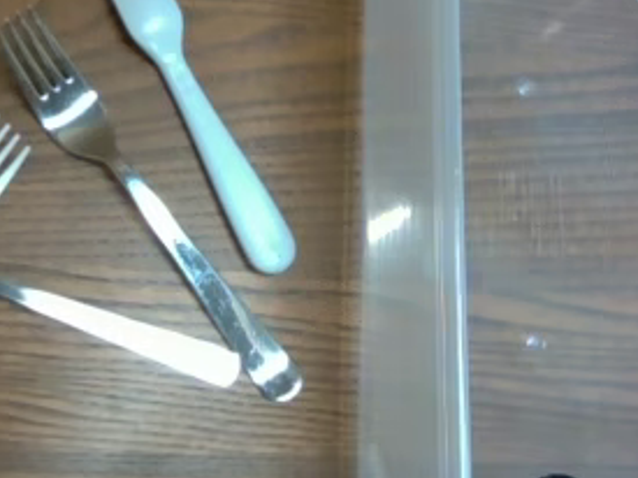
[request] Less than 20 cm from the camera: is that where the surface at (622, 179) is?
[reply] No
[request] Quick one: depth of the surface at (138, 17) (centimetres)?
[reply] 31.6 cm
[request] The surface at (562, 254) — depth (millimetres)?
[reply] 372 mm
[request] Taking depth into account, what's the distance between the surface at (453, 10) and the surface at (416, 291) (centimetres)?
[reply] 9.3 cm
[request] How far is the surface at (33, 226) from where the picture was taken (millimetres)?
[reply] 291 mm
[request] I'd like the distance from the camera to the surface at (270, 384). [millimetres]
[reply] 309 mm
